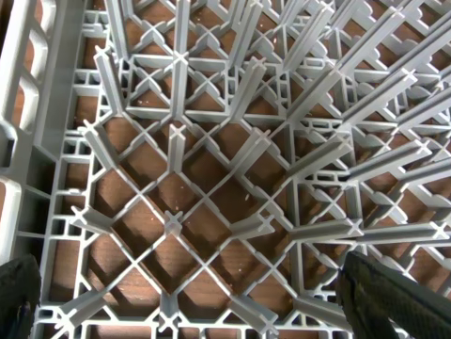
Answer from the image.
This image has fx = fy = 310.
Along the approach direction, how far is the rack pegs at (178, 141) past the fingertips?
0.107 metres
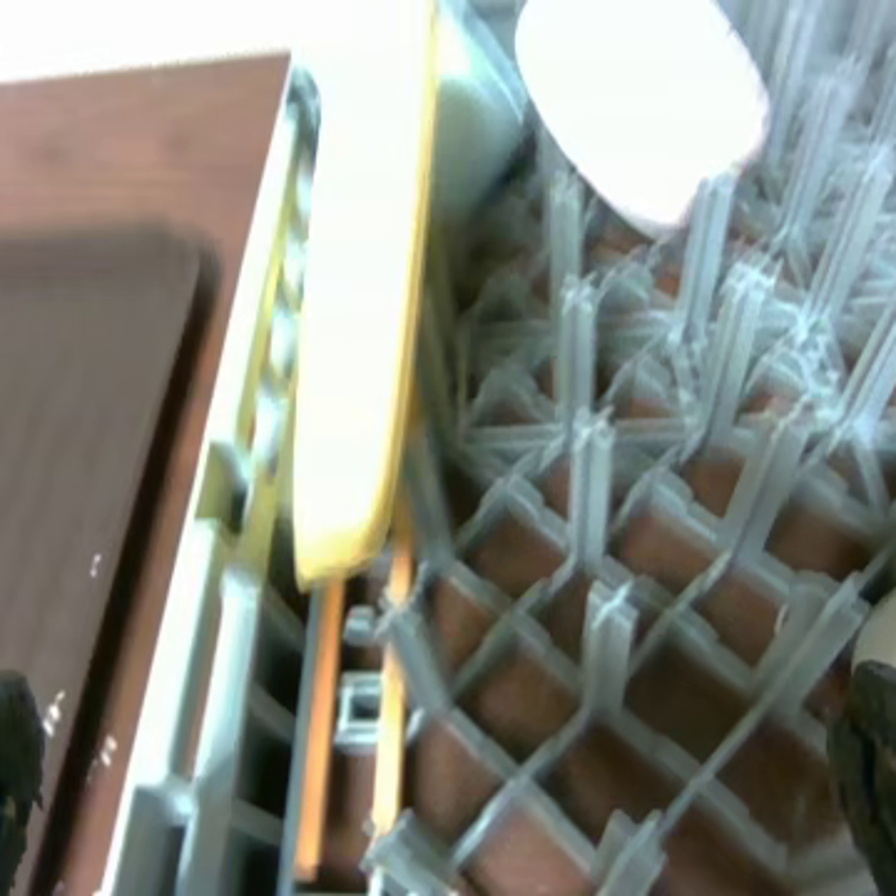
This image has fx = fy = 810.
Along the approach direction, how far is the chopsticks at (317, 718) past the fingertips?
0.131 metres
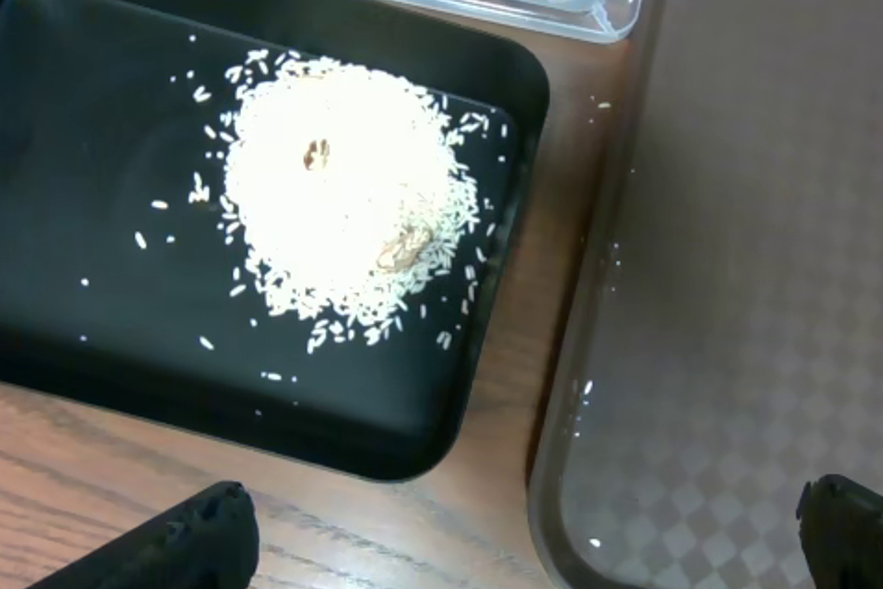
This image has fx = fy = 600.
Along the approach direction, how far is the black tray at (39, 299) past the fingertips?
0.154 metres
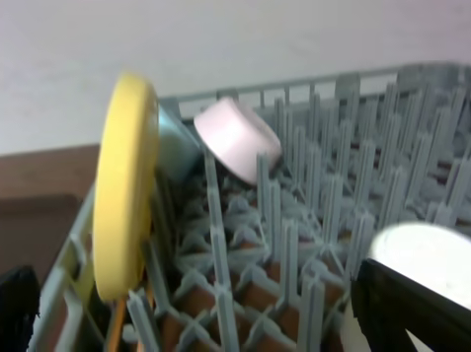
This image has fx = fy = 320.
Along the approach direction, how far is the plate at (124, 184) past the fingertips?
0.093 metres
